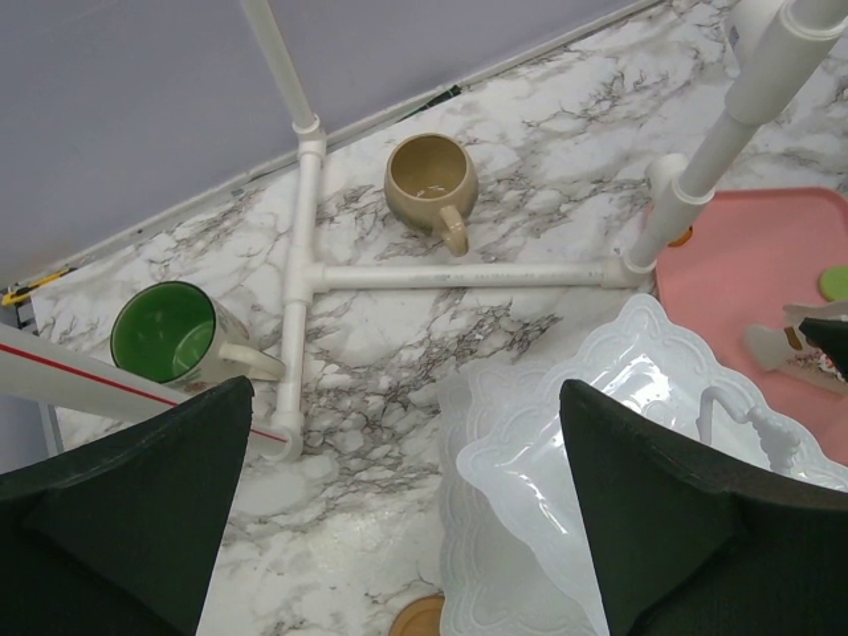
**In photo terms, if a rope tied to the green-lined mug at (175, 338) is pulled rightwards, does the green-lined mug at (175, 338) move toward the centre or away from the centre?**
Toward the centre

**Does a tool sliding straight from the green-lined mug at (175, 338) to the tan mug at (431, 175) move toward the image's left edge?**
No

